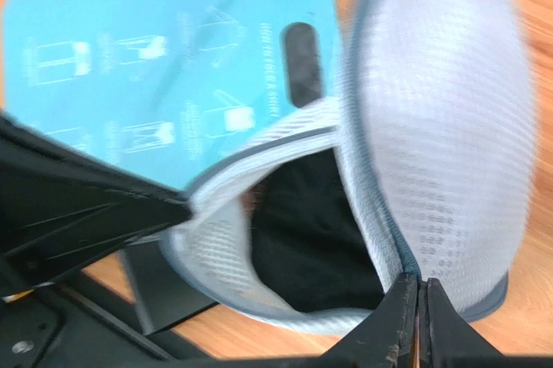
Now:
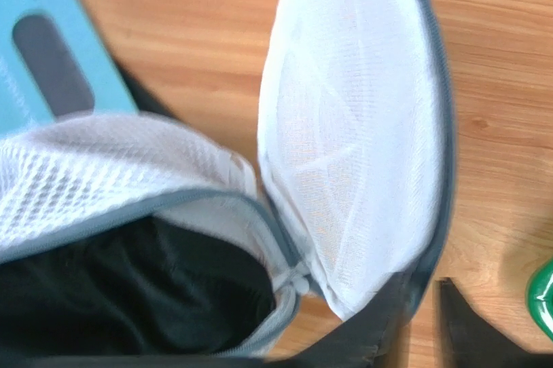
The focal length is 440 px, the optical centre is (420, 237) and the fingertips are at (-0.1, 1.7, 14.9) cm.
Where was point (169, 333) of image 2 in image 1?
[352, 283]
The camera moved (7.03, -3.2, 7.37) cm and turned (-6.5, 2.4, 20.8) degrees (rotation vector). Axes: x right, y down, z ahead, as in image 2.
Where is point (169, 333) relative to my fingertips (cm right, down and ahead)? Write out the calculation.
Match in image 1: (352, 283)
Lens distortion: small
Without the rotation = (352, 283) rotated by (6.5, -2.4, -20.8) degrees = (346, 259)
Disparity in x = 346 − 169 = 177 px
Pixels from centre = 346 − 420 = -74 px
Depth = (focal length × move right − pixels from centre × move ahead) / disparity = (440 × 7.03 − (-74) × 7.37) / 177 = (3093.2 − (-545.38)) / 177 = 3638.58 / 177 = 20.6 cm
Right of the camera = (x − centre x) × depth / focal length = (169 − 420) × 20.6 / 440 = -11.8 cm
Down from the camera = (y − centre y) × depth / focal length = (333 − 237) × 20.6 / 440 = 4.5 cm
Offset = (right, down, depth) − fingertips = (-11.8, 4.5, 20.6) − (-0.1, 1.7, 14.9) = (-11.7, 2.8, 5.7) cm
Between the fingers? no
